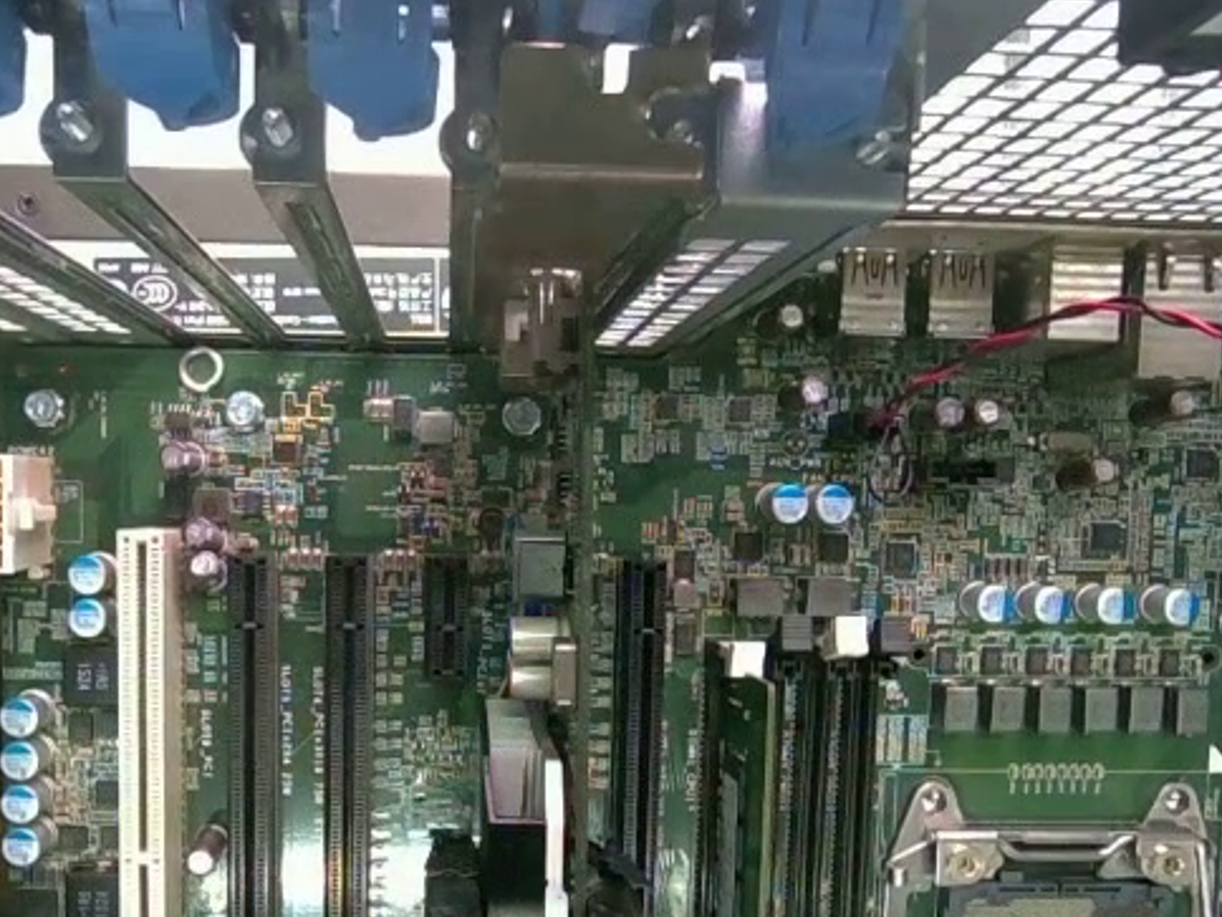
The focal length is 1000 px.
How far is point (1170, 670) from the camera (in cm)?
21.7
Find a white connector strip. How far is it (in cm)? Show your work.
Pixel: (147, 554)
Endpoints: (120, 740), (183, 739)
Size in pixels = sqrt((183 - 120)^2 + (740 - 739)^2) = 63 px
Real size: about 1.3 cm
Depth = focal length * real size / size in pixels = 1000 * 1.3 / 63 = 20.6 cm
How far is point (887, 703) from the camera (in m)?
0.22
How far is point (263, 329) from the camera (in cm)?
19.2
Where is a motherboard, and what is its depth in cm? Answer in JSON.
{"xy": [889, 693], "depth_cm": 21.7}
